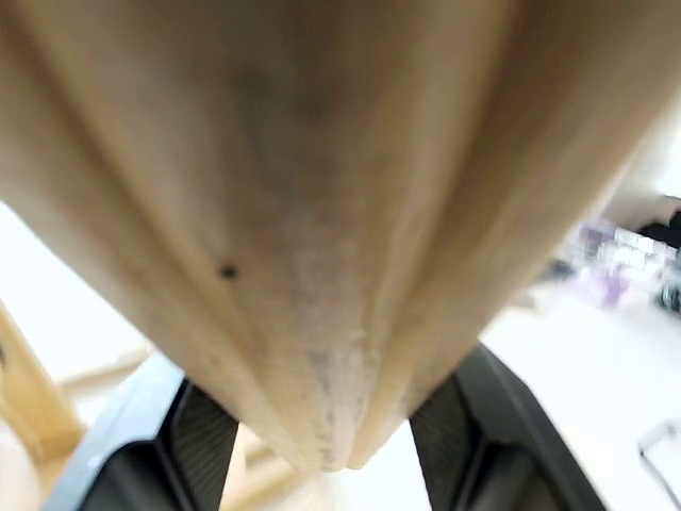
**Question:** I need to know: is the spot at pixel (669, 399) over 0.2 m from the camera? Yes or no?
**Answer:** yes

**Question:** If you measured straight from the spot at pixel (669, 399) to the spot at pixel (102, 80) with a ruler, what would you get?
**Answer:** 0.778 m

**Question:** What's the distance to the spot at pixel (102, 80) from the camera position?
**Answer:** 0.036 m

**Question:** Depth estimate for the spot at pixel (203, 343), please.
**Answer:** 0.056 m

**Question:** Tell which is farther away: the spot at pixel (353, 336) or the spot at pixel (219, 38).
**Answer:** the spot at pixel (353, 336)

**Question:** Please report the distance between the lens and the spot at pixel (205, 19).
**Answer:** 0.033 m

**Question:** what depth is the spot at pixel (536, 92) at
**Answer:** 0.037 m

